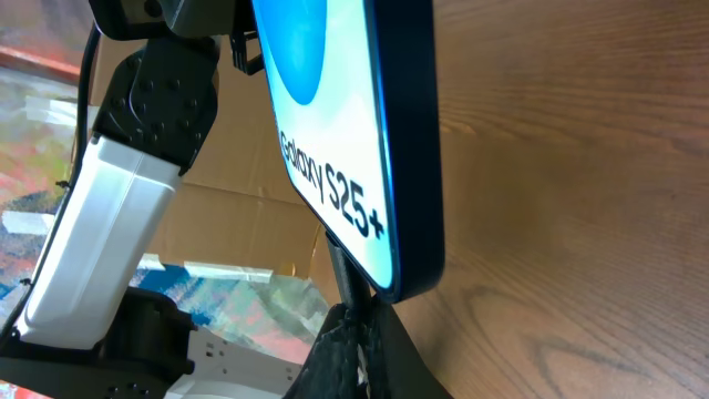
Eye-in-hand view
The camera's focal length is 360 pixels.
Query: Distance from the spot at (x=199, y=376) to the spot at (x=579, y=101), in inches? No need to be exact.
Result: 19
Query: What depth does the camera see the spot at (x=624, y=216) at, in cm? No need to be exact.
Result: 32
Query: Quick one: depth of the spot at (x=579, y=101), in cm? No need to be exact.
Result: 38
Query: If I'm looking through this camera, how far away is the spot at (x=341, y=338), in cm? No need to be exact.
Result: 7
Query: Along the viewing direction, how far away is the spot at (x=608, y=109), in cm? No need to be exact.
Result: 35
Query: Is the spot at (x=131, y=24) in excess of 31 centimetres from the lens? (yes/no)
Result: No
